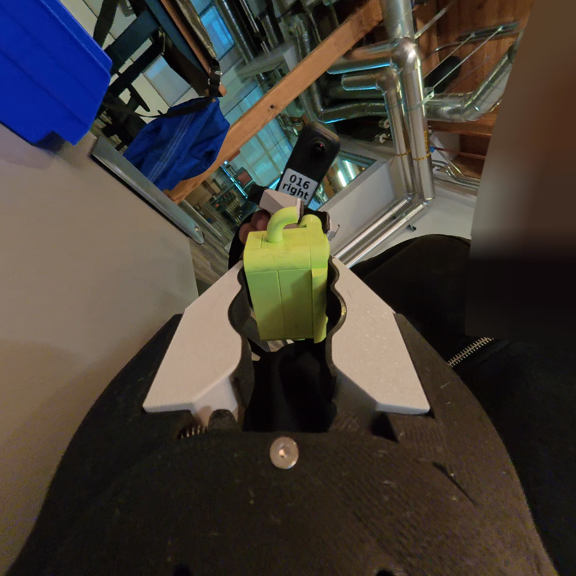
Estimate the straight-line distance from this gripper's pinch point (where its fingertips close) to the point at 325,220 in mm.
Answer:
40

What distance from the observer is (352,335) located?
0.275 feet

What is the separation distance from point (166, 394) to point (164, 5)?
5.426 ft

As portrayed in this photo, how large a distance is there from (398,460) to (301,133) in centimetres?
28.3

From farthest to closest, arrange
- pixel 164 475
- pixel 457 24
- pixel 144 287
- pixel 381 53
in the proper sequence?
1. pixel 457 24
2. pixel 381 53
3. pixel 144 287
4. pixel 164 475

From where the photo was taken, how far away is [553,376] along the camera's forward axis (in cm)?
19.3

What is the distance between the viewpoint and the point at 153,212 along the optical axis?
387 millimetres

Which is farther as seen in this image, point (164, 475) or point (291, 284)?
point (291, 284)

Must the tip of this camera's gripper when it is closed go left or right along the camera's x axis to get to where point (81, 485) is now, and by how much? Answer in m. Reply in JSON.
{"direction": "left", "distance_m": 0.041}

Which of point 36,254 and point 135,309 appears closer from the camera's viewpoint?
point 36,254

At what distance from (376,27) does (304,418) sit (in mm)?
3693

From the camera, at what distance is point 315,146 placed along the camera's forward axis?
258mm

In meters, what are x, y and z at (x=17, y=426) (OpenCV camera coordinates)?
(-0.108, 0.055, 0.096)

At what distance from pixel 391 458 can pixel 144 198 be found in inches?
18.26

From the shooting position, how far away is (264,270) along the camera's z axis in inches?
4.57

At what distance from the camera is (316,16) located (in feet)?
9.988

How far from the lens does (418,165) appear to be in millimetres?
2605

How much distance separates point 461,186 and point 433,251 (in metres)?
3.426

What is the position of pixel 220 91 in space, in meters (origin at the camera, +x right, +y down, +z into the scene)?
(-0.356, -1.028, 1.265)

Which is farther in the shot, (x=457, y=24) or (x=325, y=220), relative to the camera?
(x=457, y=24)

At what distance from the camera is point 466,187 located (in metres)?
2.828

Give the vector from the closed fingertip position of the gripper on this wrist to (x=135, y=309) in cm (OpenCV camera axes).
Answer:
(-12.6, 3.2, 4.7)

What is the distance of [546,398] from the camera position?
0.607 ft

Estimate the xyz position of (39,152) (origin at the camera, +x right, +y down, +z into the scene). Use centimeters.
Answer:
(-24.2, -13.2, 23.6)

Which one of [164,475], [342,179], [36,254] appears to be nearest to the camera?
[164,475]

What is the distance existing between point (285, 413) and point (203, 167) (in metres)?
2.263

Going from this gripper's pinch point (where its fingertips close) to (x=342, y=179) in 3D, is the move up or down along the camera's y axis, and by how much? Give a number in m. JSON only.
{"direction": "up", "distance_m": 1.948}
